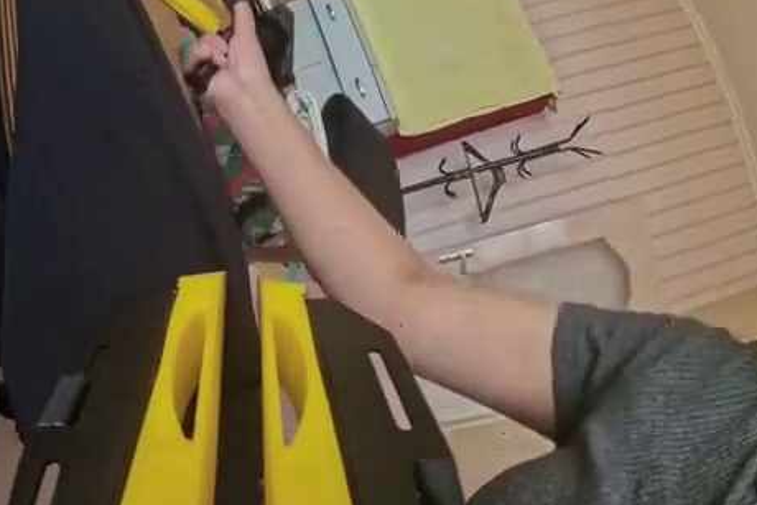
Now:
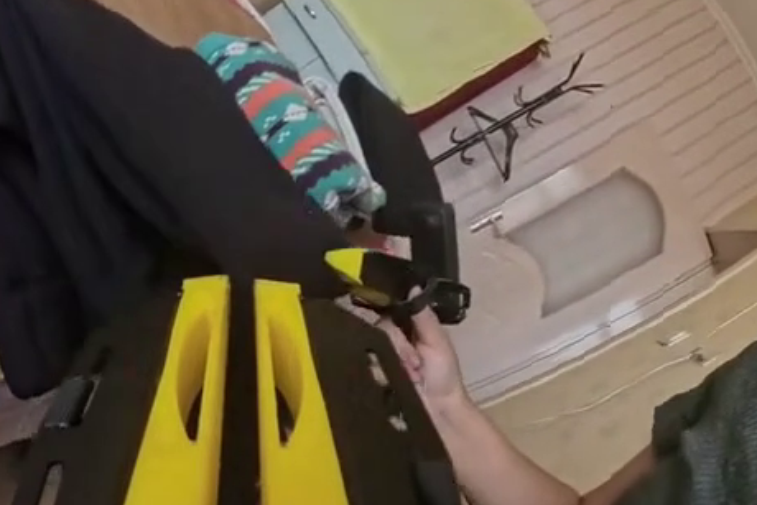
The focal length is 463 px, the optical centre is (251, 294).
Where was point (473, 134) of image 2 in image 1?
[461, 169]
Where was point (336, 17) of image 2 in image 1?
[355, 24]
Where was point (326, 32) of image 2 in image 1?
[342, 36]
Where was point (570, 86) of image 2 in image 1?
[568, 146]
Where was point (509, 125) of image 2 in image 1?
[499, 169]
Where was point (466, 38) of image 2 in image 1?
[477, 75]
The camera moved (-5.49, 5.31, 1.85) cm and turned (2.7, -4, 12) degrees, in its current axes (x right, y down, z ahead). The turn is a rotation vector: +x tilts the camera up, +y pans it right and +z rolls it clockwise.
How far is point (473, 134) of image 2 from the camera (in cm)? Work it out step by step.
In image 1: (461, 169)
Lens distortion: too large to triangulate
Depth by eye ≈ 234.1 cm
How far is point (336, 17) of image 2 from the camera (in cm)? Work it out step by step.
In image 1: (355, 24)
Lens distortion: too large to triangulate
Depth by eye ≈ 222.1 cm
